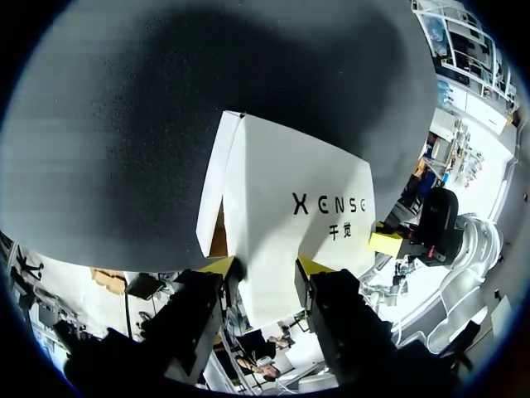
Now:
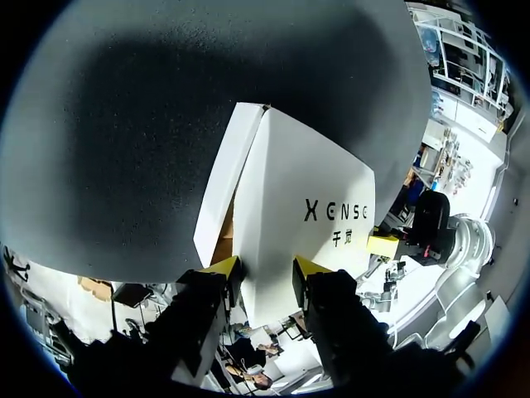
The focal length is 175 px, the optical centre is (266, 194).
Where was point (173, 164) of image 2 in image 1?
[171, 167]
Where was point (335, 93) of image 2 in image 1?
[325, 89]
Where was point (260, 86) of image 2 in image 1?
[245, 92]
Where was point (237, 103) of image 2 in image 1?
[223, 111]
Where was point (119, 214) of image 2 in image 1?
[128, 211]
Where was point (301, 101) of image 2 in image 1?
[287, 101]
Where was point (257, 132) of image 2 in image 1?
[235, 139]
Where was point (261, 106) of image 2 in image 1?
[239, 114]
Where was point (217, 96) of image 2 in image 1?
[205, 105]
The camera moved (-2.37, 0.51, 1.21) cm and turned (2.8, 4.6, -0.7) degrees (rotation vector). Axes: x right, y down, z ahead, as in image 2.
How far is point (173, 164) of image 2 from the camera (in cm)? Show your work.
Same point in image 1: (171, 167)
Lens distortion: too large to triangulate
Depth ≈ 12.4 cm
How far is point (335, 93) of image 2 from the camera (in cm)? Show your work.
Same point in image 1: (325, 89)
Lens distortion: too large to triangulate
Depth ≈ 16.3 cm
